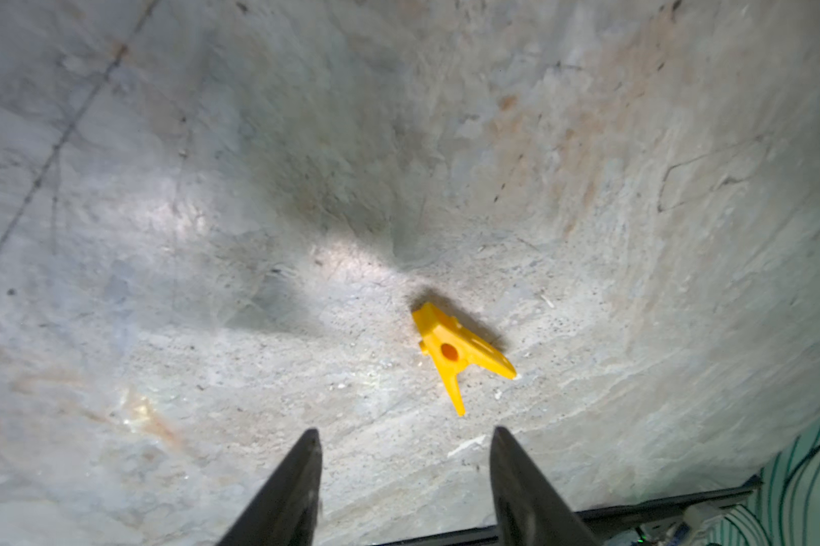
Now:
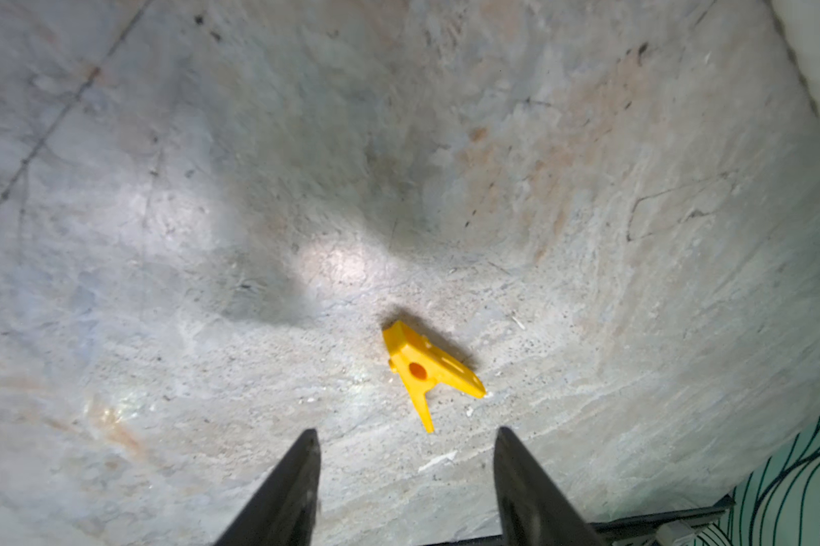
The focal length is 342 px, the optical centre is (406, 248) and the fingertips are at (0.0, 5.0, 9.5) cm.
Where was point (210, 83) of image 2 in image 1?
[237, 58]
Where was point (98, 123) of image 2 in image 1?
[127, 104]
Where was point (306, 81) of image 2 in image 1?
[333, 52]
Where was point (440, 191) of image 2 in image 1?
[468, 165]
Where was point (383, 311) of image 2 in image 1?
[412, 292]
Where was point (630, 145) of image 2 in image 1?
[662, 109]
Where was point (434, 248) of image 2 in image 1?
[463, 225]
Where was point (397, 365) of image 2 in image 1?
[429, 347]
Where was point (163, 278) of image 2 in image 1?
[194, 264]
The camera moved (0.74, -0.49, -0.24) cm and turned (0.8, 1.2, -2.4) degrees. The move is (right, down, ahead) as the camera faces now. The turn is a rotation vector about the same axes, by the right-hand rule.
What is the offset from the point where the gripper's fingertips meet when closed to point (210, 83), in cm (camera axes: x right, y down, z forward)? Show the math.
Same point in image 1: (237, 58)
Lens distortion: small
With the camera's turn undone = (237, 58) rotated by (-0.8, -1.2, 2.4) degrees = (237, 55)
Disparity in y = 55 - 83 = -28 px
Pixels from centre = 55 - 248 = -193 px
Depth = (focal length * move down - pixels from centre * move ahead) / disparity = (342 * (-0.49) - (-193) * (-0.24)) / (-28) = (-167.58 - 46.32) / (-28) = -213.9 / (-28) = 7.6 cm
Right of the camera: about -4.4 cm
Down from the camera: about -3.5 cm
From the fingertips = (right, down, depth) - fingertips = (-4.4, -3.5, 7.6) - (0.0, 5.0, 9.5) = (-4.4, -8.5, -1.9) cm
If I closed now, would that point be between the fingertips? no
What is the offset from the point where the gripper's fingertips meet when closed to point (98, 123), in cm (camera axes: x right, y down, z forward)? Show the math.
Same point in image 1: (127, 104)
Lens distortion: small
With the camera's turn undone = (127, 104) rotated by (-0.8, -1.2, 2.4) degrees = (123, 95)
Disparity in y = 95 - 123 = -28 px
Pixels from centre = 95 - 248 = -153 px
Depth = (focal length * move down - pixels from centre * move ahead) / disparity = (342 * (-0.49) - (-153) * (-0.24)) / (-28) = (-167.58 - 36.72) / (-28) = -204.3 / (-28) = 7.3 cm
Right of the camera: about -6.6 cm
Down from the camera: about -2.5 cm
From the fingertips = (right, down, depth) - fingertips = (-6.6, -2.5, 7.3) - (0.0, 5.0, 9.5) = (-6.6, -7.5, -2.2) cm
If I closed now, would that point be between the fingertips? no
